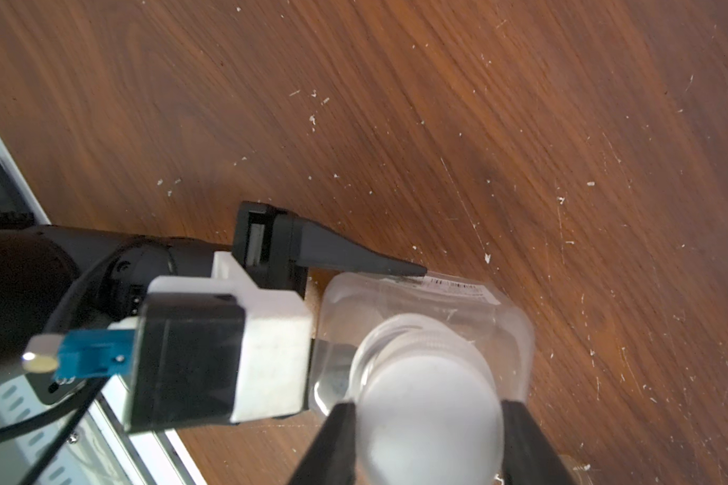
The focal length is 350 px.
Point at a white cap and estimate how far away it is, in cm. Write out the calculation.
Location: (422, 383)
Endpoints: (356, 426), (500, 405)
Apparent span = √((500 − 356)² + (426 − 405)²) = 146 px
True span ≈ 3.6 cm
Depth = focal length × true span ÷ apparent span = 350 × 3.6 ÷ 146 = 8.6 cm
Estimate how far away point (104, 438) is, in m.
0.301
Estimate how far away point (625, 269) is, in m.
0.261
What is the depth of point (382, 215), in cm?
27.0
